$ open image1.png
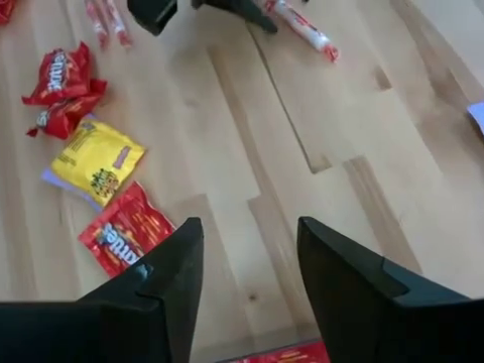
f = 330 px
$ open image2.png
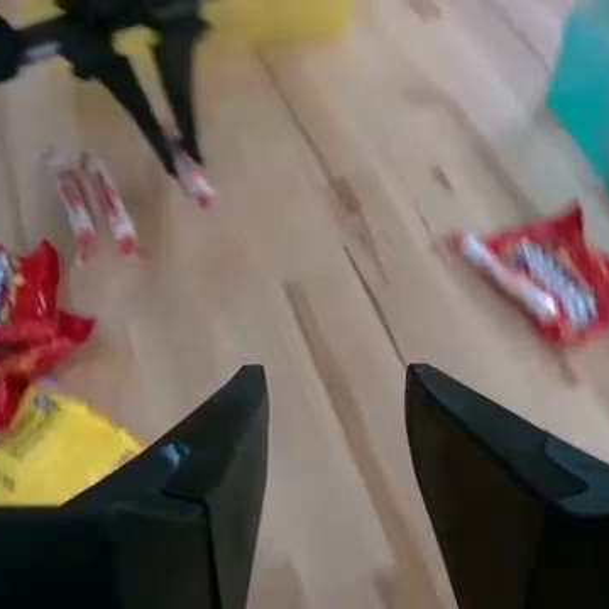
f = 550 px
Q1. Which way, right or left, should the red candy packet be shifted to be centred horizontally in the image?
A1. left

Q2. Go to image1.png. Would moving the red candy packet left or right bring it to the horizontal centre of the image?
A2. right

